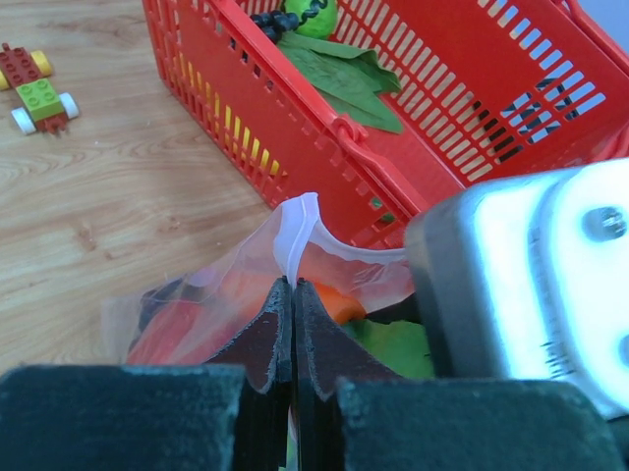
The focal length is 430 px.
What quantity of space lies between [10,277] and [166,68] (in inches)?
10.88

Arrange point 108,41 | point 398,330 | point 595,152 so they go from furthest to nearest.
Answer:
point 108,41 > point 595,152 > point 398,330

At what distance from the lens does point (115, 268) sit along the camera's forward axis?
435 mm

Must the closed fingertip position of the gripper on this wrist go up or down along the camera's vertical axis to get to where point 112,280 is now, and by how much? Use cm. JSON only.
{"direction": "down", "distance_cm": 2.7}

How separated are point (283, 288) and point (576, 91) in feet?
1.534

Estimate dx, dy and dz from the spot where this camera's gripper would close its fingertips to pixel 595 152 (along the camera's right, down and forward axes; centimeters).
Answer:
(25.6, -9.3, 23.5)

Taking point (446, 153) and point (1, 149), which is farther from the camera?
point (446, 153)

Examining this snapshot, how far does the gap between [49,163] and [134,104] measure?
12.0 cm

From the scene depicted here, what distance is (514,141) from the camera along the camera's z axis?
0.521 metres

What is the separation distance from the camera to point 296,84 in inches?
11.46

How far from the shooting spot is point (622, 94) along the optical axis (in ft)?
1.377

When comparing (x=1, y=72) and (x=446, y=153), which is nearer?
(x=1, y=72)

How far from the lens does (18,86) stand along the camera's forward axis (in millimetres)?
442

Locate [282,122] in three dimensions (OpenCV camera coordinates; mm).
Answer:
(-27, -94, 351)

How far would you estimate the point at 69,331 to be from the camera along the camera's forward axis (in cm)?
40.1

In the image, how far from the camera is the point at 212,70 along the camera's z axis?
1.279 feet

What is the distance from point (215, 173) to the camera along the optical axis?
1.664 feet

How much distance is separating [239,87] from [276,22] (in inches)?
6.21

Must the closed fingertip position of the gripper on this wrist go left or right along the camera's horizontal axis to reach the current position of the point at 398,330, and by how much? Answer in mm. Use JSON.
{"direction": "right", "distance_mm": 44}

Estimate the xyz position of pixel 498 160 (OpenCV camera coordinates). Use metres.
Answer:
(0.242, -0.099, 0.568)

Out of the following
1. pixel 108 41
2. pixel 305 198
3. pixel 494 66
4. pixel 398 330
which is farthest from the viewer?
pixel 108 41

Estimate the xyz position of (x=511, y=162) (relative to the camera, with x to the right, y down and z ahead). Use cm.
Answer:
(24.5, -9.1, 53.7)

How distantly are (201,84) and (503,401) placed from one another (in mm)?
449

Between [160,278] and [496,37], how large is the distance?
44.8 cm

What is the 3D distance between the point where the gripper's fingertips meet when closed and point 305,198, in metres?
0.032

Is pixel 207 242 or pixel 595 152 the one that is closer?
pixel 595 152

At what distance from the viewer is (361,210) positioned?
0.343 metres
